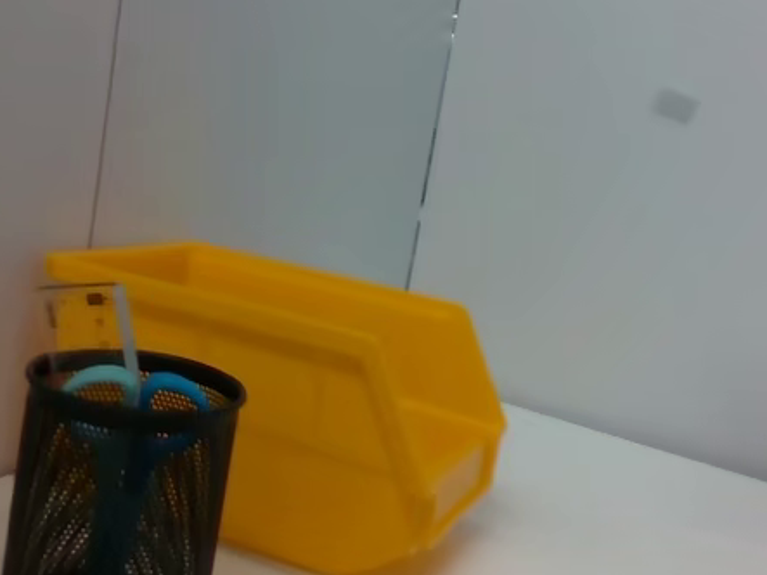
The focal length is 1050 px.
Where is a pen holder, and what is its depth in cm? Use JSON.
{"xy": [118, 522], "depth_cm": 37.1}
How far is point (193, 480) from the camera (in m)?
0.378
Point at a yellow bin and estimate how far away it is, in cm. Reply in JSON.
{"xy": [309, 407], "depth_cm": 48.3}
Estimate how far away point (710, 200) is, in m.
0.818
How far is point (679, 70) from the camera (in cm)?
82.2
